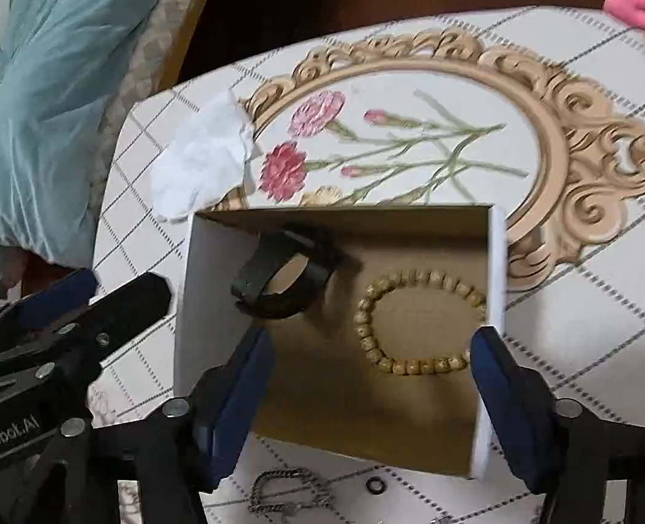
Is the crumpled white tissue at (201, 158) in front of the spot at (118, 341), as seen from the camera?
no
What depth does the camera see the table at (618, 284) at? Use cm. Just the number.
16.4
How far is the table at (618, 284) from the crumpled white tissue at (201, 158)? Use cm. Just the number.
33.1
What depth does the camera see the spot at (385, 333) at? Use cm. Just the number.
22.5
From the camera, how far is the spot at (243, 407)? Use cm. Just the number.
9.6
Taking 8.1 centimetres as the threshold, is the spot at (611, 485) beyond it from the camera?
yes
